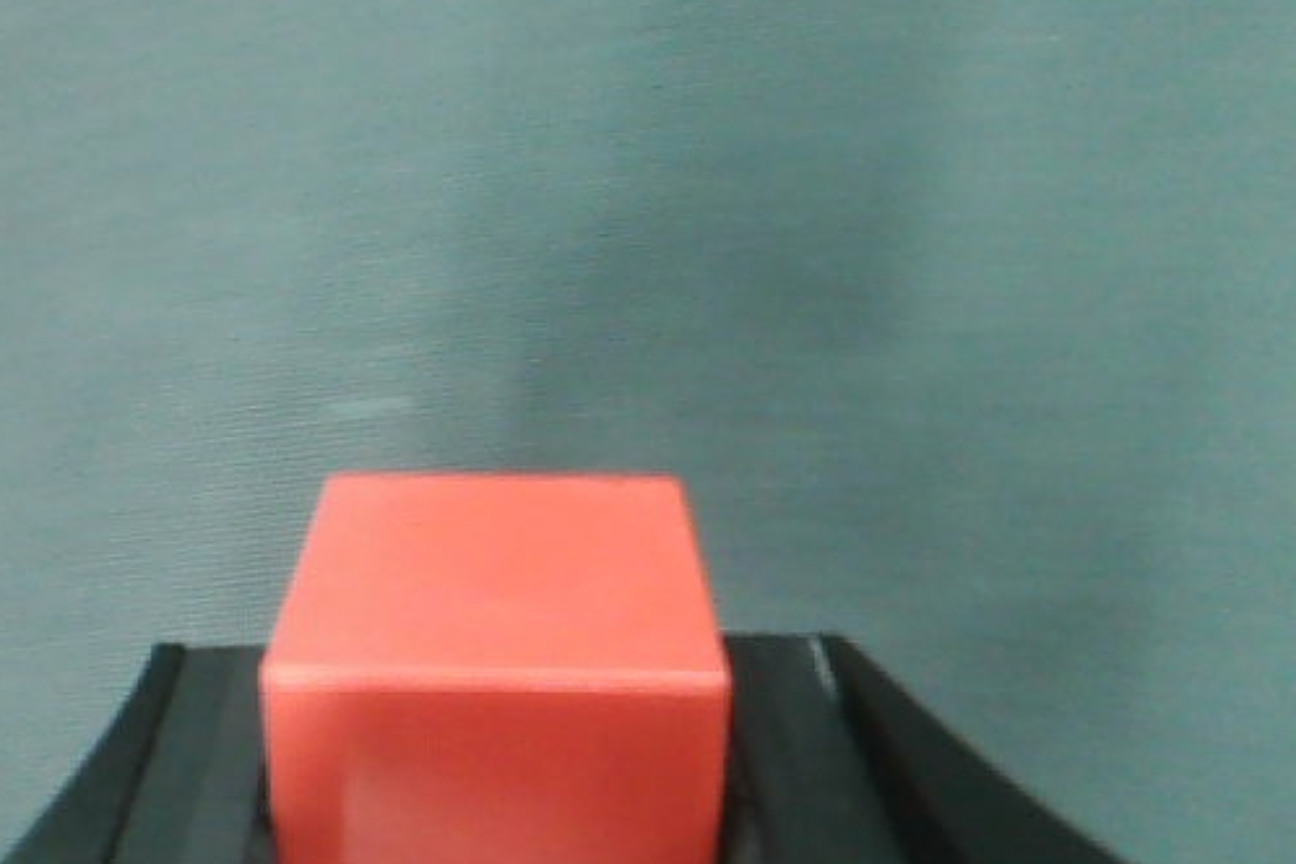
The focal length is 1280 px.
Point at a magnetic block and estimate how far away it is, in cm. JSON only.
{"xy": [498, 693], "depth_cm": 9.3}
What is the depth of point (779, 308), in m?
0.258
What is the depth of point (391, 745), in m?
0.095
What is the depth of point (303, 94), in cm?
27.6
